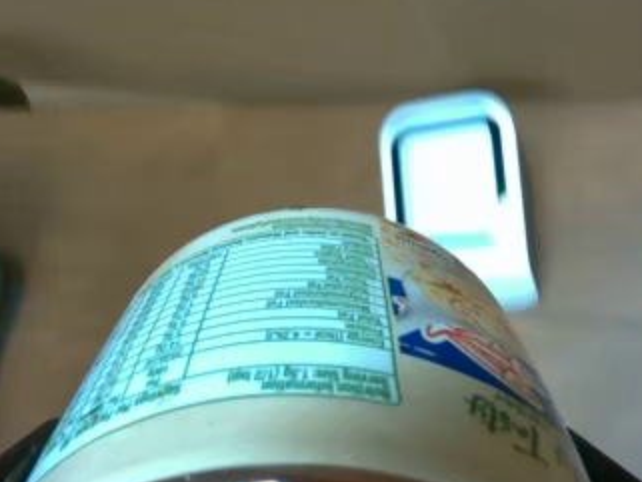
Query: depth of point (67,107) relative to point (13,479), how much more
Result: 69.5 cm.
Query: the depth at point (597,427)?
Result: 40.0 cm.
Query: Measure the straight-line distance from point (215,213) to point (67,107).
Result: 29.9 cm.
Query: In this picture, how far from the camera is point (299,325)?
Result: 7.3 cm.
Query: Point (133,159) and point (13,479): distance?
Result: 64.0 cm.
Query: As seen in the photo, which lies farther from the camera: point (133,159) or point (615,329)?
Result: Point (133,159).
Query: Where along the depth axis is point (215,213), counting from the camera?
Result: 60.0 cm.
